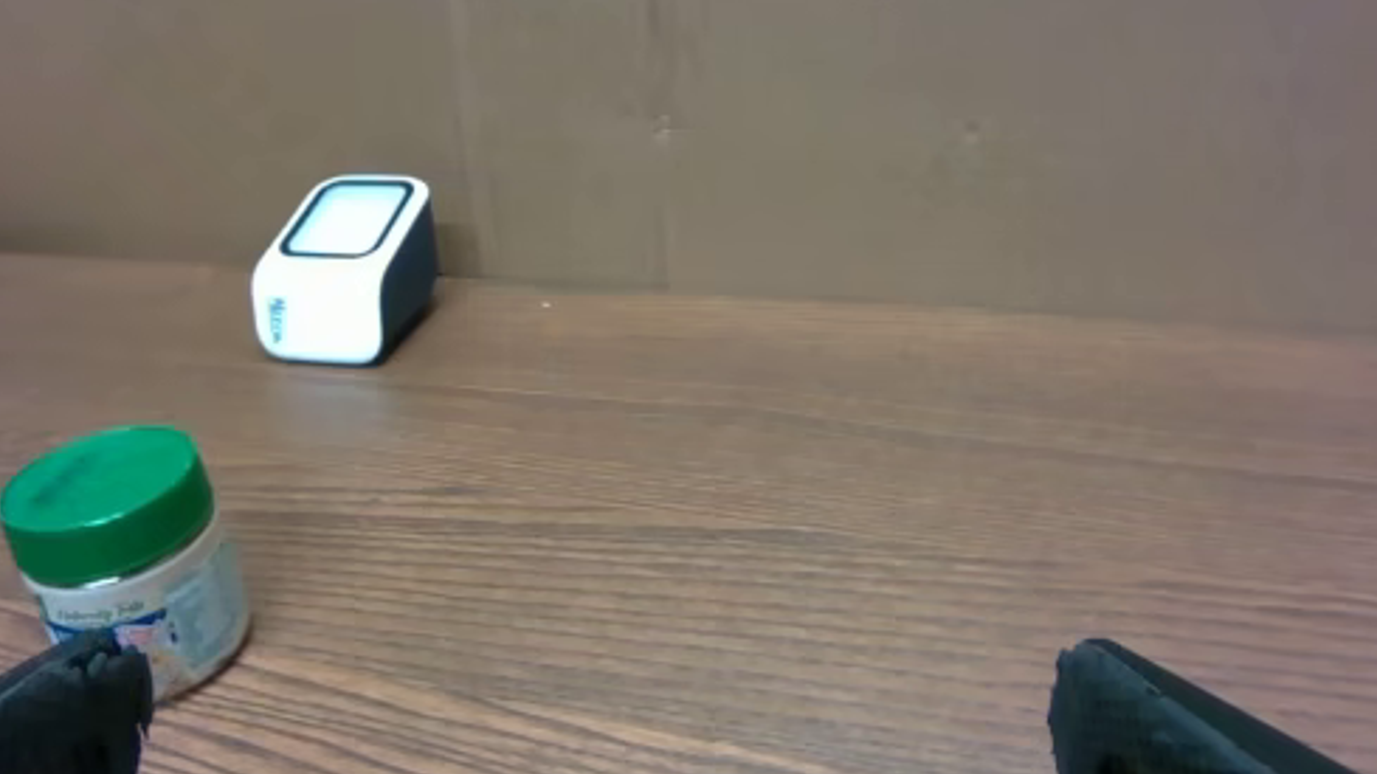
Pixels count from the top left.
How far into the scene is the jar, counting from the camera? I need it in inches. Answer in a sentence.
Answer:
Along the camera's viewing axis, the jar is 11.8 in out.
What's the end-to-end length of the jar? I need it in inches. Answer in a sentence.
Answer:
The object referred to as the jar is roughly 3.9 in long.
